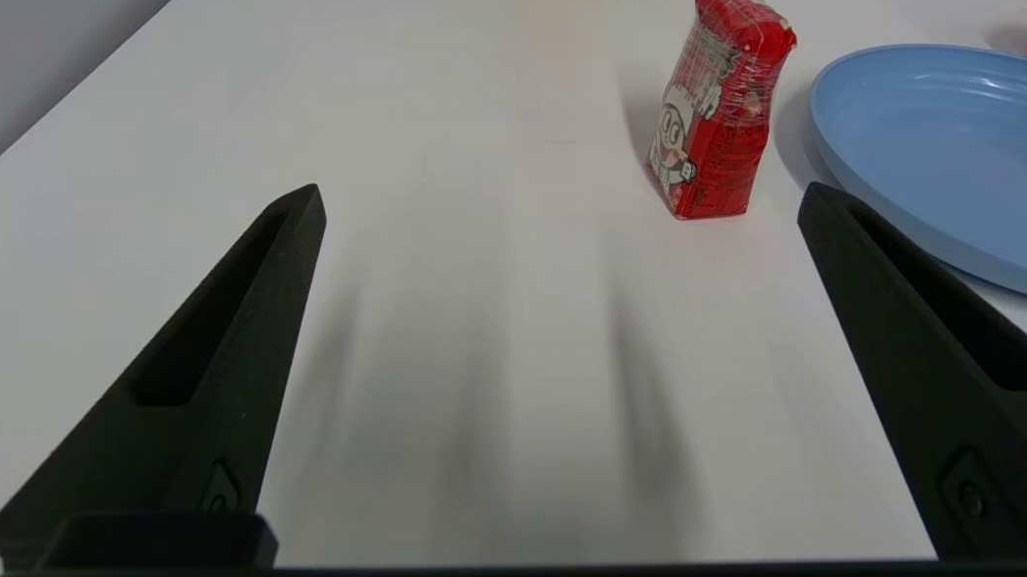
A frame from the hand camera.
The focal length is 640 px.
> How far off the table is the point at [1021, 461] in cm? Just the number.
11.9
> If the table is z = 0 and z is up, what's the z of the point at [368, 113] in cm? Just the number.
0.0
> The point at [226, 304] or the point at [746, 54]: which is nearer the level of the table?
point at [746, 54]
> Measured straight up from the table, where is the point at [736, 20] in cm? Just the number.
8.8
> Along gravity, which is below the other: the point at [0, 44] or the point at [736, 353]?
point at [736, 353]
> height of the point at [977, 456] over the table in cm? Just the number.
11.4
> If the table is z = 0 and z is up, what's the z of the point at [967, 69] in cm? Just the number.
1.9
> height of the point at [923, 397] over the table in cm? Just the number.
11.0
